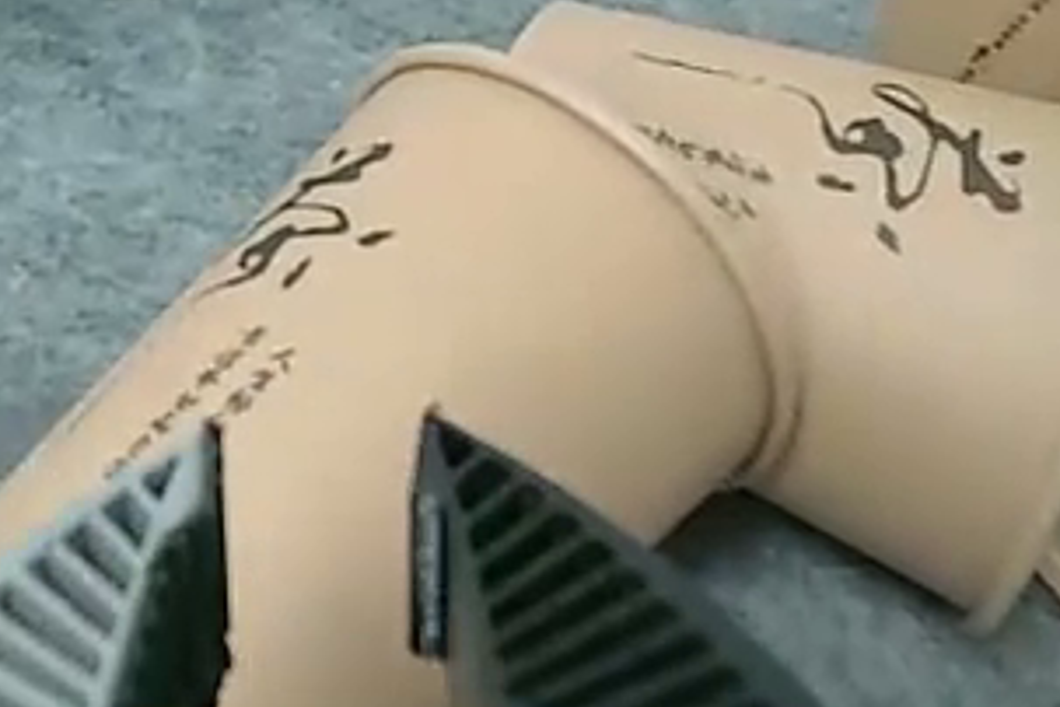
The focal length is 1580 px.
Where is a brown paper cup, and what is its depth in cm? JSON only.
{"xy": [939, 418], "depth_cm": 18.4}
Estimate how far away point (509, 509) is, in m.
0.117
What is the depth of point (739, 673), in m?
0.096
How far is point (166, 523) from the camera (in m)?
0.111
